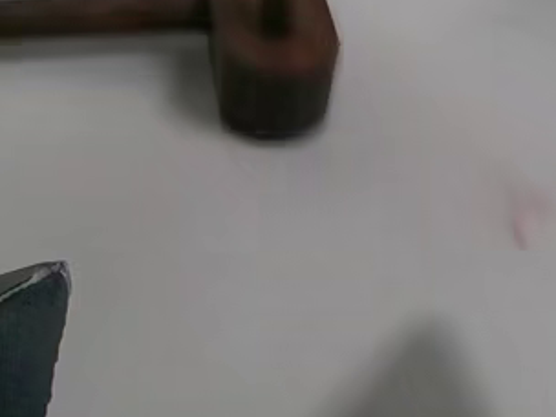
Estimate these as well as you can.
Out of point (368,218) and point (167,63), closest to the camera is point (368,218).
The range from the camera to point (313,344) is 4.6 inches.
Measured in 3D, the distance from point (150,200) to point (529,192) is 2.9 inches.
The estimated depth of point (326,15) from the camera is 5.7 inches.
Point (326,15) and point (368,218) are 1.7 inches apart.
Looking through the camera, point (75,128) is about 5.6 inches away.
